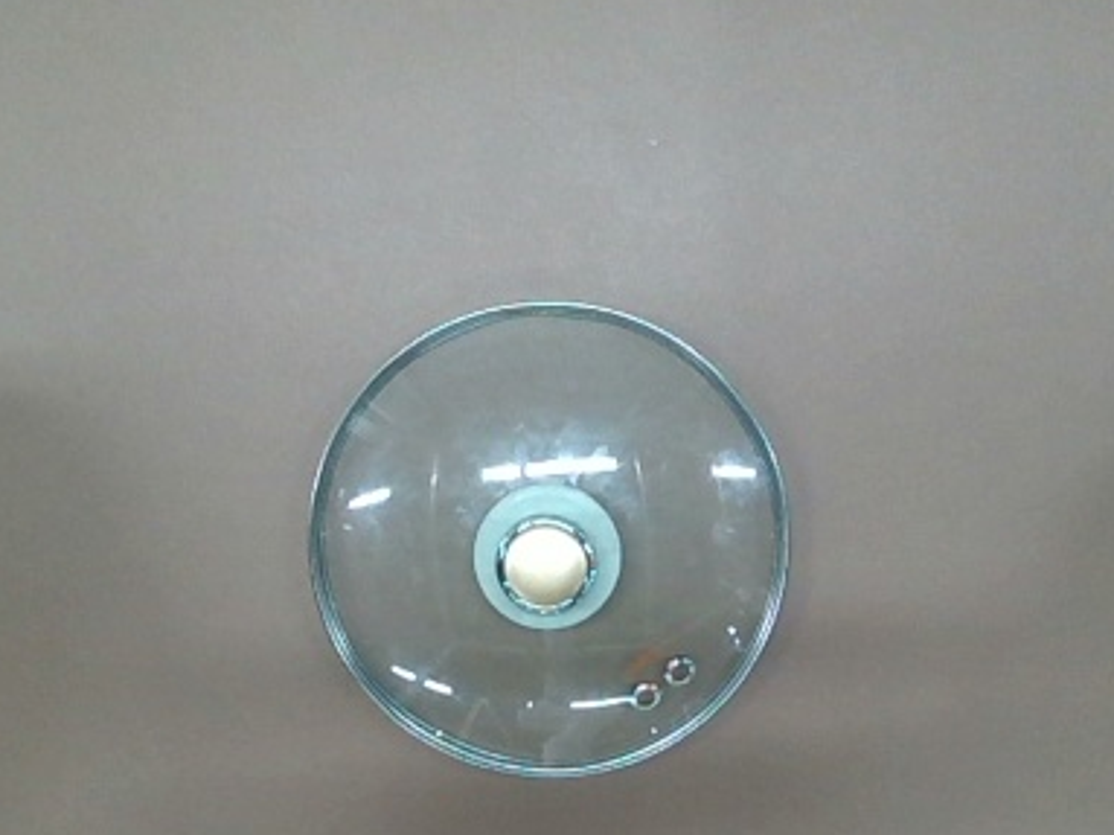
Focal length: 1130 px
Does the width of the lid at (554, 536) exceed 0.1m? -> Yes
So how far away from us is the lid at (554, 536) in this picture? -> 0.517m
